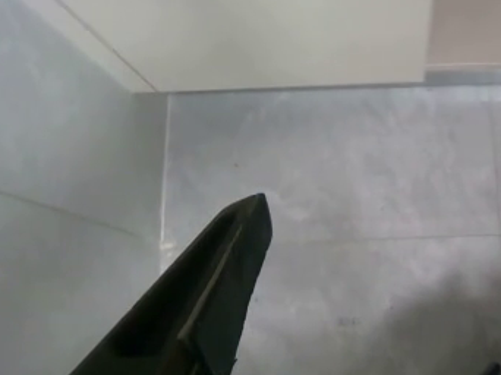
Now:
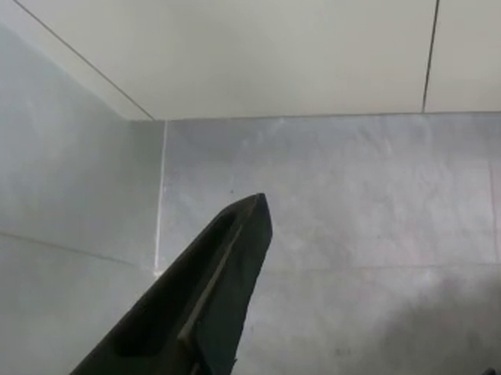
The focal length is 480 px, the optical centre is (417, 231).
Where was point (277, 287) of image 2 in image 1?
[282, 259]
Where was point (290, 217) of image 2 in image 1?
[294, 190]
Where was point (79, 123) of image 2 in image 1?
[84, 93]
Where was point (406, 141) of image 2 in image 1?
[409, 113]
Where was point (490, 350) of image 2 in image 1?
[493, 321]
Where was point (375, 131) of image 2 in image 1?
[378, 103]
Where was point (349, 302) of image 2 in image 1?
[353, 273]
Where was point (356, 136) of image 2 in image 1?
[359, 109]
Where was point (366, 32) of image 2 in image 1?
out of view
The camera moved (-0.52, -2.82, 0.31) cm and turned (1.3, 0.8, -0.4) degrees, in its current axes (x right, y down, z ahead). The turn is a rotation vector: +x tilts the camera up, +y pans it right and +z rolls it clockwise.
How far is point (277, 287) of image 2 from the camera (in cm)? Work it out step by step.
Same point in image 1: (282, 259)
Lens distortion: small
Corrected for the turn = (282, 259) rotated by (-1.3, -0.8, 0.4) degrees = (274, 269)
Shift in y = 269 − 287 = -18 px
Pixels from centre = 269 − 231 = 38 px
Depth = (focal length × move down − pixels from centre × move ahead) / shift = (480 × (-2.82) − 38 × 0.31) / (-18) = (-1353.6 − 11.78) / (-18) = -1365.38 / (-18) = 75.9 cm
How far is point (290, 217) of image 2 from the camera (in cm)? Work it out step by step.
Same point in image 1: (294, 190)
Lens distortion: small
Corrected for the turn = (294, 190) rotated by (-1.3, -0.8, 0.4) degrees = (287, 200)
Shift in y = 200 − 217 = -17 px
Pixels from centre = 200 − 231 = -31 px
Depth = (focal length × move down − pixels from centre × move ahead) / shift = (480 × (-2.82) − (-31) × 0.31) / (-17) = (-1353.6 − (-9.61)) / (-17) = -1343.99 / (-17) = 79.1 cm
